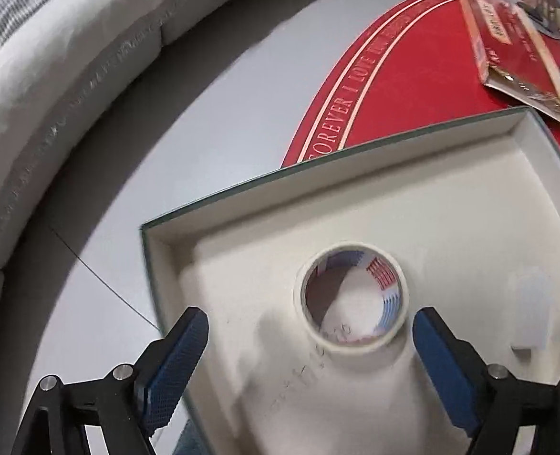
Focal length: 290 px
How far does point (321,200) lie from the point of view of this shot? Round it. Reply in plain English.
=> The z-distance from the camera to point (321,200) is 7 in.
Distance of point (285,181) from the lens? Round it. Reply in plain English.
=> The photo places point (285,181) at a depth of 6 in.
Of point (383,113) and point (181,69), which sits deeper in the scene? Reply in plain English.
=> Checking point (383,113) against point (181,69), the farther from the camera turns out to be point (181,69).
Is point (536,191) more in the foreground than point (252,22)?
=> Yes
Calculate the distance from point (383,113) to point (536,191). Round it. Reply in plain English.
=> The 3D distance between point (383,113) and point (536,191) comes to 5 in.
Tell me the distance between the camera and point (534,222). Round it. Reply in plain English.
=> The range from the camera to point (534,222) is 6 in.
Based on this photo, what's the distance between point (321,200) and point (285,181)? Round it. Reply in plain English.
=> The actual distance between point (321,200) and point (285,181) is close to 1 in.
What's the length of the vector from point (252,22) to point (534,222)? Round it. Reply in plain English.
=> The vector from point (252,22) to point (534,222) has a length of 44 in.
